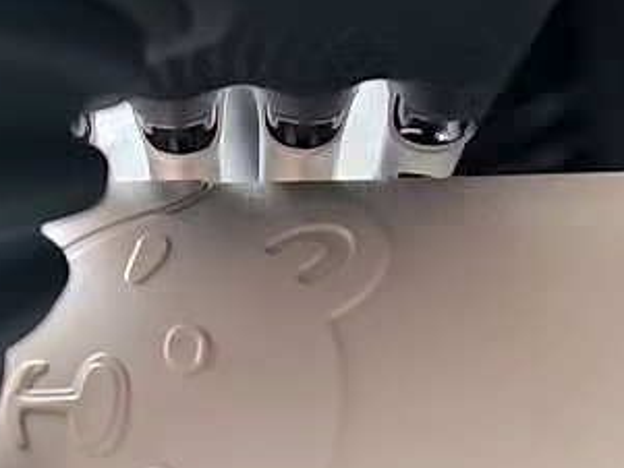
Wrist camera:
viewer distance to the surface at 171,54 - 7 centimeters.
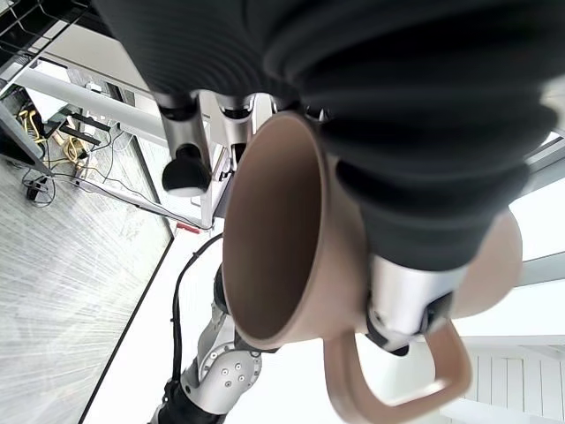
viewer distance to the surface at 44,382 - 163 centimeters.
